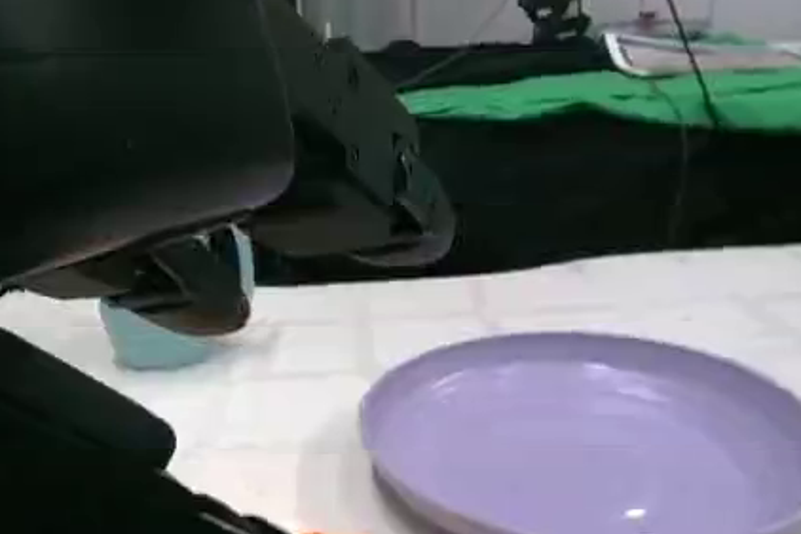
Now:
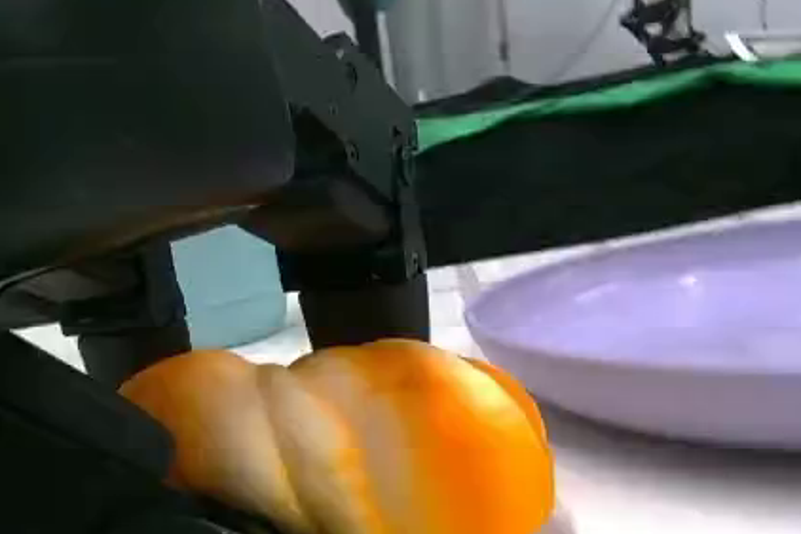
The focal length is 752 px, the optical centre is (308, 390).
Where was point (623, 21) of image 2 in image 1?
[520, 3]
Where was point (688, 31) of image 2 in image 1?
[577, 12]
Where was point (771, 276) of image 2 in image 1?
[571, 375]
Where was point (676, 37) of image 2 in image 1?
[567, 17]
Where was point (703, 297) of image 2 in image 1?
[523, 389]
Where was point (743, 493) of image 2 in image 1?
out of view
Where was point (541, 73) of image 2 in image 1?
[445, 12]
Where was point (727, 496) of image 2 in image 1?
out of view
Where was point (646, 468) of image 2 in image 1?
out of view
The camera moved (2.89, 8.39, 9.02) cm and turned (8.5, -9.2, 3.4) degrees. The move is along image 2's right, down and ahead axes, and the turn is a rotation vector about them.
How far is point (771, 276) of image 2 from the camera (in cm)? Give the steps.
Same point in image 1: (571, 375)
Lens distortion: small
Without the rotation = (571, 375) rotated by (-8.5, 9.2, -3.4) degrees = (720, 470)
Shift in y = 470 − 276 = 194 px
Pixels from centre = 470 − 390 = 80 px
Depth = (focal length × move down − pixels from centre × move ahead) ÷ shift = (752 × 8.39 − 80 × 9.02) ÷ 194 = (6309.28 − 721.6) ÷ 194 = 5587.68 ÷ 194 = 28.8 cm
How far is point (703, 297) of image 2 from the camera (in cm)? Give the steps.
Same point in image 1: (523, 389)
Lens distortion: small
Without the rotation = (523, 389) rotated by (-8.5, 9.2, -3.4) degrees = (667, 487)
Shift in y = 487 − 297 = 190 px
Pixels from centre = 487 − 390 = 97 px
Depth = (focal length × move down − pixels from centre × move ahead) ÷ shift = (752 × 8.39 − 97 × 9.02) ÷ 190 = (6309.28 − 874.94) ÷ 190 = 5434.34 ÷ 190 = 28.6 cm
